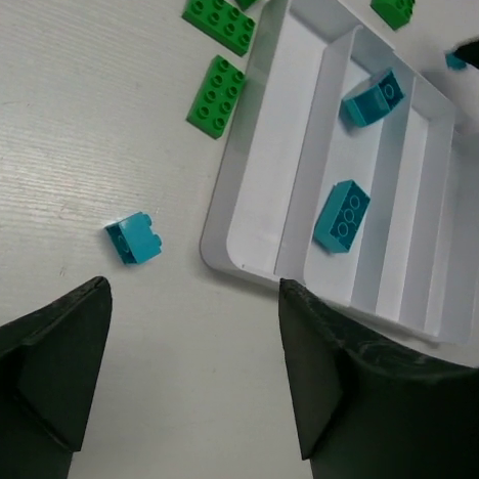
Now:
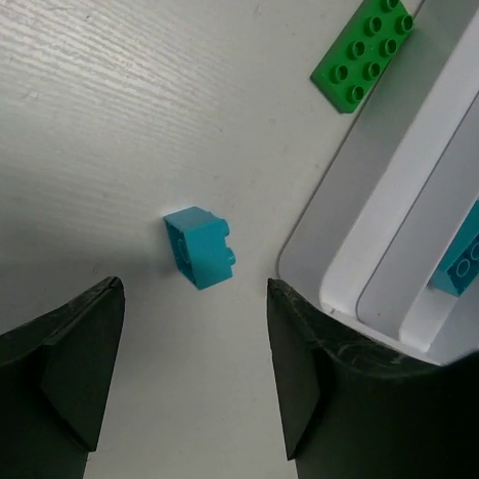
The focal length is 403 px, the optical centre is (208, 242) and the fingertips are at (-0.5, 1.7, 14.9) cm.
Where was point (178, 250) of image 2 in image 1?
[119, 245]
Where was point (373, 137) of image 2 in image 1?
[238, 147]
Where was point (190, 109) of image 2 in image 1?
[108, 151]
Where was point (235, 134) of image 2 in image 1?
[144, 163]
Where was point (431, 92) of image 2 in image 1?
[262, 109]
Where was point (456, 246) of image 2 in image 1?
[328, 214]
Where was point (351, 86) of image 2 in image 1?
[214, 118]
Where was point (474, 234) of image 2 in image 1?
[340, 204]
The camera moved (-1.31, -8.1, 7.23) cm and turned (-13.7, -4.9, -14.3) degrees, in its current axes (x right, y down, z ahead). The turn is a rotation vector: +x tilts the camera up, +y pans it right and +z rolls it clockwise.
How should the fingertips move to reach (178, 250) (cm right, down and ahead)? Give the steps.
Same point in image 1: (119, 245)
Lens distortion: small
Corrected for the turn = (119, 245) rotated by (13.7, 4.9, 14.3) degrees = (166, 130)
Parallax in y = 130 - 250 = -120 px
Pixels from centre = 130 - 242 = -112 px
Depth = (focal length * move down - pixels from centre * move ahead) / parallax = (403 * (-8.1) - (-112) * 7.23) / (-120) = (-3264.3 - (-809.76)) / (-120) = -2454.54 / (-120) = 20.5 cm
Right of the camera = (x - centre x) * depth / focal length = (178 - 208) * 20.5 / 403 = -1.5 cm
Down from the camera = (y - centre y) * depth / focal length = (250 - 242) * 20.5 / 403 = 0.4 cm
From the fingertips = (right, down, depth) - fingertips = (-1.5, 0.4, 20.5) - (-0.5, 1.7, 14.9) = (-1.0, -1.3, 5.6) cm
Between the fingers? no
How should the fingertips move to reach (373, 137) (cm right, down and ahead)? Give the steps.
Same point in image 1: (238, 147)
Lens distortion: small
Corrected for the turn = (238, 147) rotated by (13.7, 4.9, 14.3) degrees = (315, 52)
Parallax in y = 52 - 137 = -85 px
Pixels from centre = 52 - 242 = -190 px
Depth = (focal length * move down - pixels from centre * move ahead) / parallax = (403 * (-8.1) - (-190) * 7.23) / (-85) = (-3264.3 - (-1373.7)) / (-85) = -1890.6 / (-85) = 22.2 cm
Right of the camera = (x - centre x) * depth / focal length = (373 - 208) * 22.2 / 403 = 9.1 cm
Down from the camera = (y - centre y) * depth / focal length = (137 - 242) * 22.2 / 403 = -5.8 cm
From the fingertips = (right, down, depth) - fingertips = (9.1, -5.8, 22.2) - (-0.5, 1.7, 14.9) = (9.6, -7.5, 7.3) cm
Between the fingers? no
